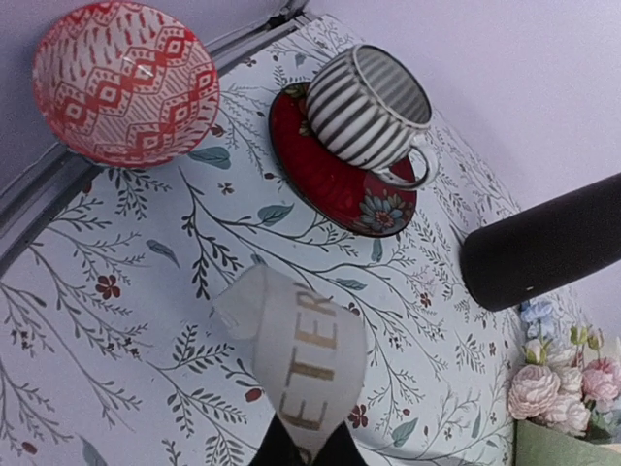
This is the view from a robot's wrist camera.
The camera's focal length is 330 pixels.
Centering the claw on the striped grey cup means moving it 4.3 cm right and 6.9 cm up.
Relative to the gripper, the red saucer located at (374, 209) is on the right.
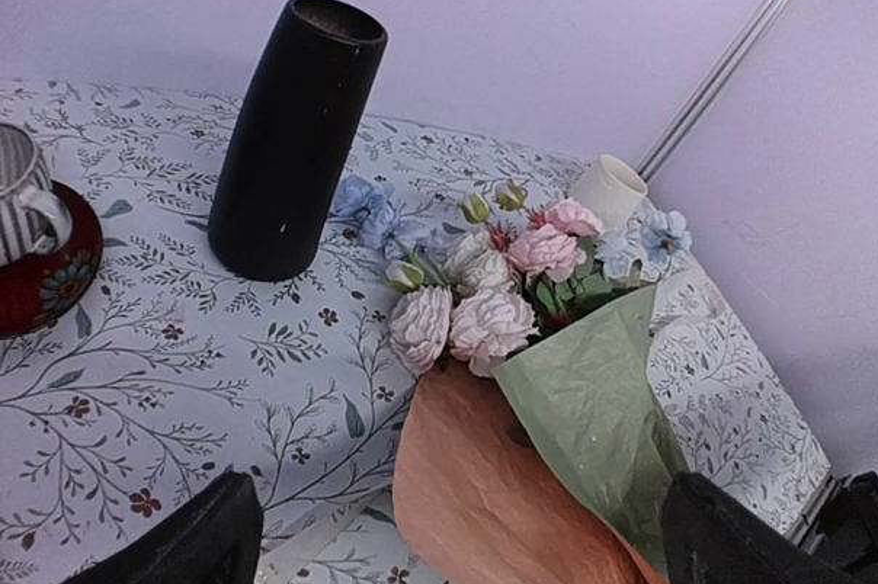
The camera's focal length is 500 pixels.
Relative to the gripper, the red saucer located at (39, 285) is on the left.
